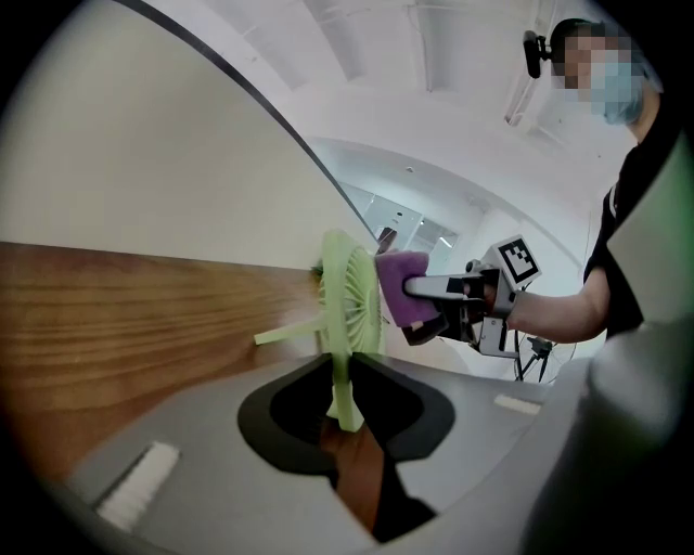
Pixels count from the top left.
farther target (the spot at pixel (492, 237), the fan at (350, 308))	the spot at pixel (492, 237)
the spot at pixel (348, 267) range from camera	13 centimetres
estimated depth of the spot at pixel (484, 321)	17 centimetres
distance from camera to the spot at pixel (203, 183)	16 centimetres
the spot at pixel (403, 309) z-depth	21 centimetres
larger camera distance the spot at pixel (291, 348) or the spot at pixel (268, 233)	the spot at pixel (268, 233)
dist the spot at pixel (403, 309) to the fan at (350, 308)	12 centimetres
